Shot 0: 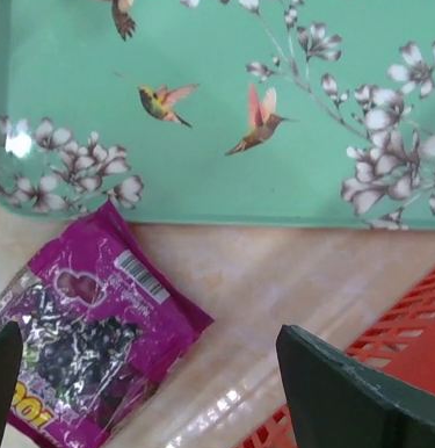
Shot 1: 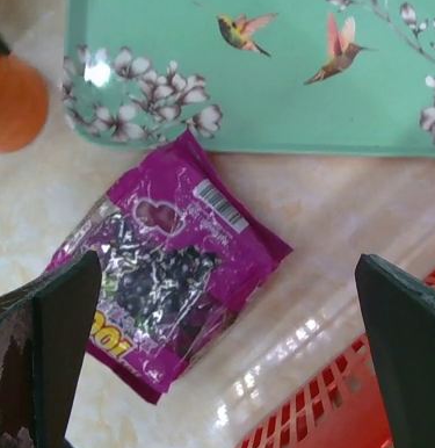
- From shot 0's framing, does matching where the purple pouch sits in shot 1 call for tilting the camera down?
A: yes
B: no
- A: yes
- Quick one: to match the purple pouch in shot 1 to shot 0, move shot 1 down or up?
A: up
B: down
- B: down
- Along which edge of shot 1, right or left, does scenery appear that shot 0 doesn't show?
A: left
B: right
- A: left
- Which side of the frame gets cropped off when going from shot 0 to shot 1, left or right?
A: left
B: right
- B: right
